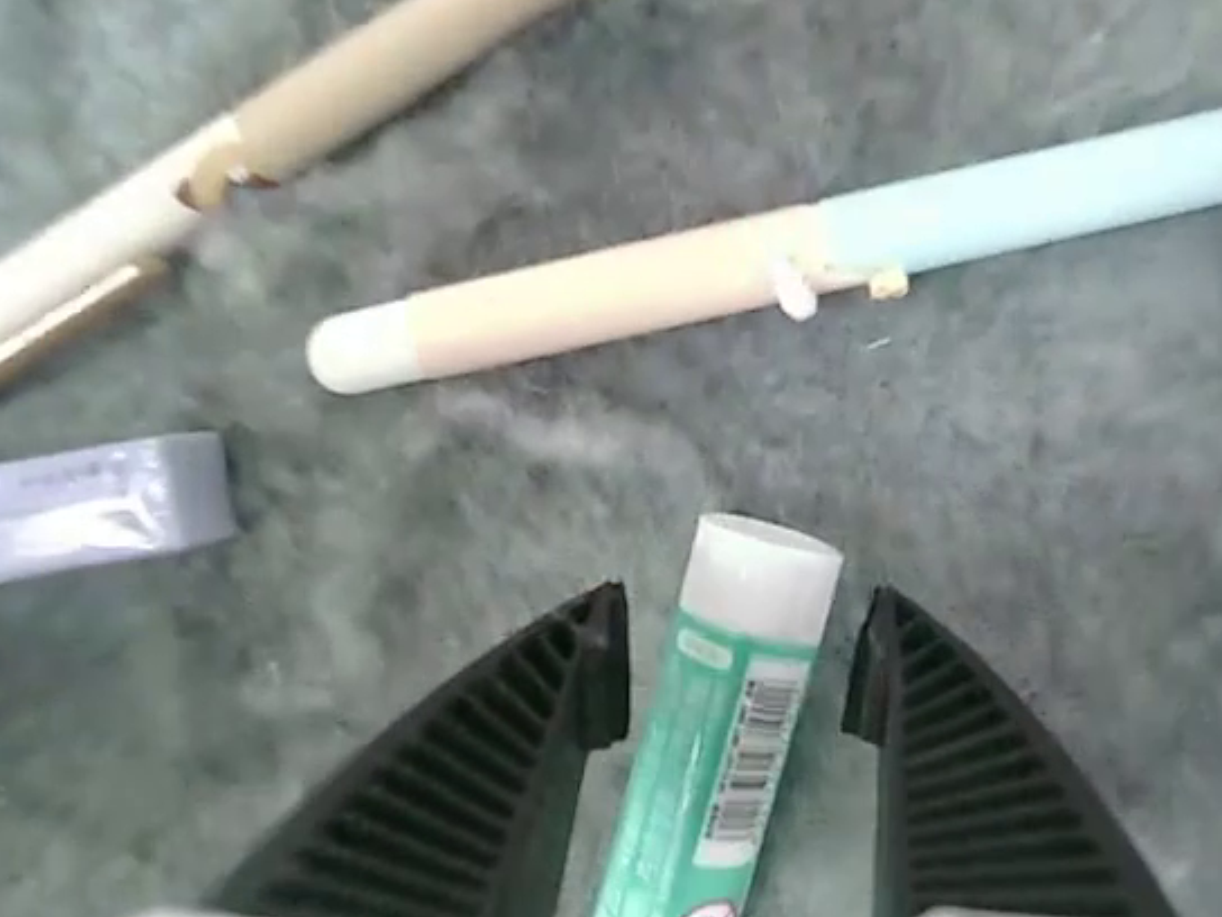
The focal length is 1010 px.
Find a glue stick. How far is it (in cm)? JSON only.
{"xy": [728, 783], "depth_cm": 13.0}
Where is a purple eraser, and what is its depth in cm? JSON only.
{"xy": [86, 511], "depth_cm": 14.2}
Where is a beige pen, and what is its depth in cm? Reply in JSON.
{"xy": [356, 66], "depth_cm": 14.2}
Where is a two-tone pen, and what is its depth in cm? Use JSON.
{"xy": [847, 230], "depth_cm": 13.5}
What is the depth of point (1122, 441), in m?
0.143
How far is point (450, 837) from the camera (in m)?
0.091
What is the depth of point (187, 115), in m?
0.147
